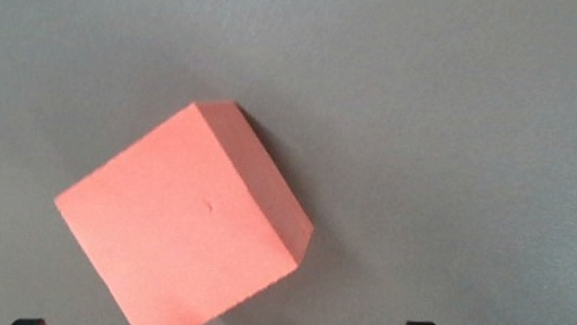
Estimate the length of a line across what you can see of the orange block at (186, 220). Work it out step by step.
True span ≈ 6.0 cm
Opposite edges: (138, 143), (238, 301)
Span in the image = √((238 − 138)² + (301 − 143)²) = 187 px
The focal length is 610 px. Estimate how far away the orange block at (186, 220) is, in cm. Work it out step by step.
Depth = focal length × true span ÷ span in the image = 610 × 6.0 ÷ 187 = 19.6 cm
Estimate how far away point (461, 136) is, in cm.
23.7
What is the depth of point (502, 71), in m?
0.233
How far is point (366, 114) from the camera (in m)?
0.243
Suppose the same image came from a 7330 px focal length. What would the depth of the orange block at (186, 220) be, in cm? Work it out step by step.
Depth = focal length × true span ÷ span in the image = 7330 × 6.0 ÷ 187 = 235.2 cm
